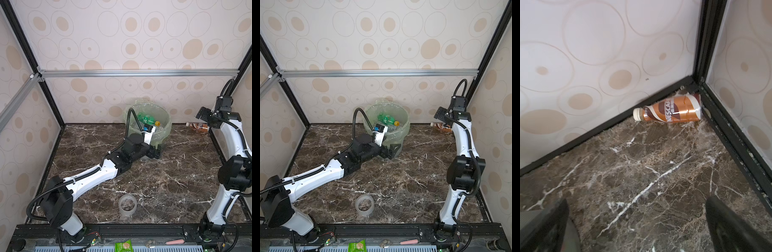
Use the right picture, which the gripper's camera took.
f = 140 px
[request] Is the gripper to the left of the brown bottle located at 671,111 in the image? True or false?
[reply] True.
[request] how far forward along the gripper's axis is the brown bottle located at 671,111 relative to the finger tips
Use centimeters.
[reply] 23.7
